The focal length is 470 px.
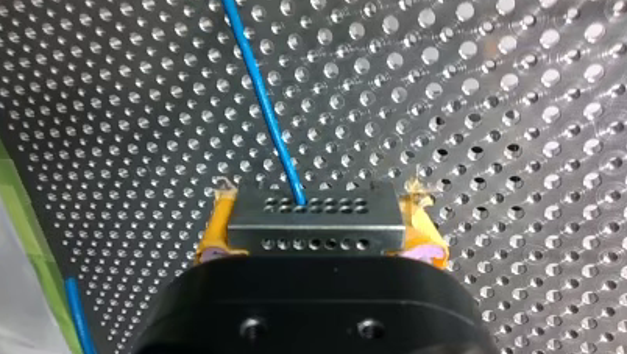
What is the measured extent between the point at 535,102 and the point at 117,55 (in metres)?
0.28

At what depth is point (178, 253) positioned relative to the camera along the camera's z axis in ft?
1.35

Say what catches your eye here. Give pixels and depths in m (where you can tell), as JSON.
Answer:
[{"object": "connector", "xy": [312, 220], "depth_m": 0.115}, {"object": "table", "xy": [490, 106], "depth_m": 0.264}, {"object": "cable", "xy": [258, 89]}]

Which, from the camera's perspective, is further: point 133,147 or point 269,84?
point 133,147

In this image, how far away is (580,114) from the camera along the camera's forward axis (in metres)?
0.25

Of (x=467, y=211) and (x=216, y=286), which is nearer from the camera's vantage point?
(x=216, y=286)

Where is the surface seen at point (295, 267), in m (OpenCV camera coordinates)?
(-0.003, 0.017, 0.085)

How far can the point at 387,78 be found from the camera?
27.9 centimetres

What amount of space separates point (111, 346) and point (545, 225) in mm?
463

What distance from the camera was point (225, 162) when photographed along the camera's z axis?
1.156ft

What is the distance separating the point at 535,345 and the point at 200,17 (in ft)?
1.03

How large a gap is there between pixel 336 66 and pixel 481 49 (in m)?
0.08

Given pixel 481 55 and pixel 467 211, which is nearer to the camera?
pixel 481 55

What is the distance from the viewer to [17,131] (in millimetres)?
421

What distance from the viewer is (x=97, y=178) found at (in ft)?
1.34

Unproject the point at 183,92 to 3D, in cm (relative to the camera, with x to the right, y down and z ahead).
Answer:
(-9.4, -6.1, 33.8)

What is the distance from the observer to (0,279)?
555 millimetres

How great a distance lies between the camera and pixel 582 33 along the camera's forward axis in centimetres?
23.3
